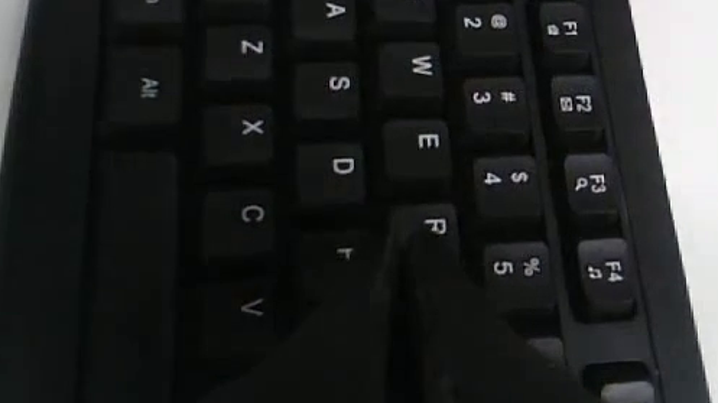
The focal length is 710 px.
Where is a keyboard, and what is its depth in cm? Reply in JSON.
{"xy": [292, 59], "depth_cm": 15.8}
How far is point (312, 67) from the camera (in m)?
0.156
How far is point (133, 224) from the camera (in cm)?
14.1
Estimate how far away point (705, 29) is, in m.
0.196
